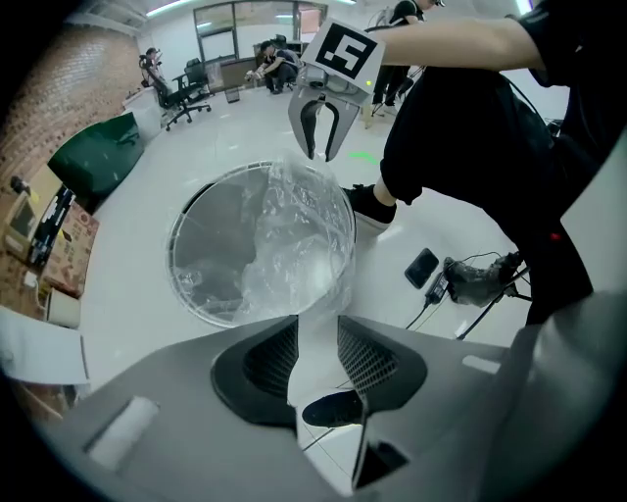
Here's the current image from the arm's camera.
<question>What is the distance between the camera and point (362, 297)?</question>
<answer>16.8 in</answer>
<question>What is the distance between the camera and point (364, 353)?</question>
<answer>3.1 in</answer>
<question>What is the distance between the camera and point (293, 134)?</question>
<answer>34.7 in</answer>
<question>What is the distance between the camera and point (415, 301)?</question>
<answer>16.5 in</answer>
<question>What is the distance between the camera and point (227, 190)?</question>
<answer>8.6 in</answer>
<question>What is the distance between the camera and point (362, 117)?</question>
<answer>46.8 in</answer>
<question>Point (262, 163) is how far from the camera?</question>
<answer>8.9 in</answer>
<question>Distance, point (227, 190) to point (293, 134)?</question>
<answer>37.5 in</answer>
